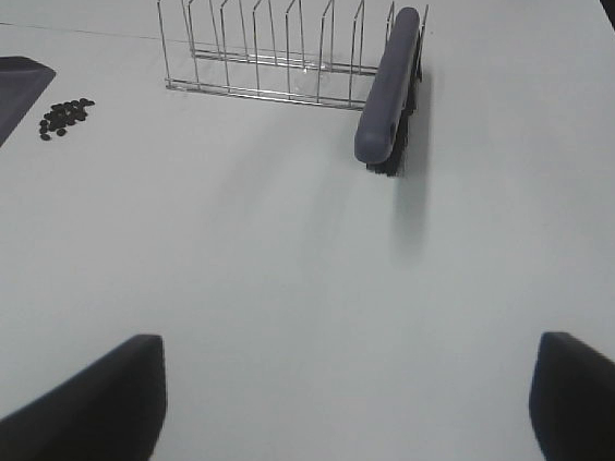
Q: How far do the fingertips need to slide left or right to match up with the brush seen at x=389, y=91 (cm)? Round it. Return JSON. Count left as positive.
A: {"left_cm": -4}
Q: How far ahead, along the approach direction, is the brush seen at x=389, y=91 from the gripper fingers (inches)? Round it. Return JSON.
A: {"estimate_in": 14}
